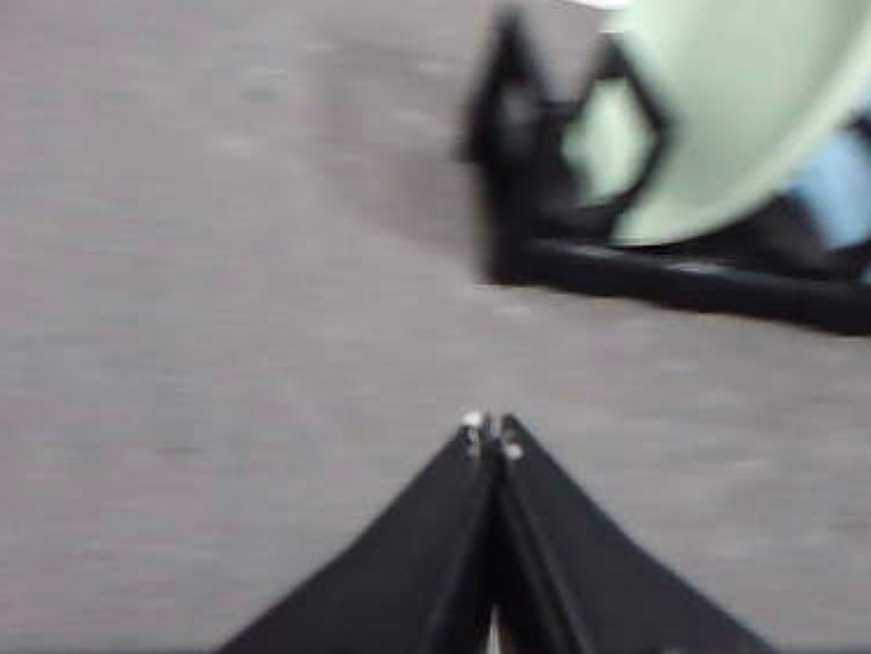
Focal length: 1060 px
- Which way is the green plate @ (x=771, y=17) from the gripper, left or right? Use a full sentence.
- Relative to the gripper, the green plate @ (x=771, y=17) is on the right.
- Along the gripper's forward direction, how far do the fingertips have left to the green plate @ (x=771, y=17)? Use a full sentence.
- The along-axis distance from the fingertips to the green plate @ (x=771, y=17) works out to 14.0 in.
